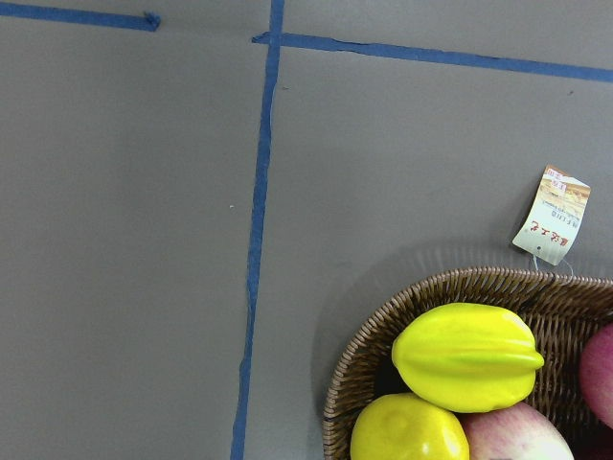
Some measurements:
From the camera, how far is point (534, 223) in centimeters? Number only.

34.9

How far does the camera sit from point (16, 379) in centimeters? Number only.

33.7

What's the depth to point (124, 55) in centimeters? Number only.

33.6

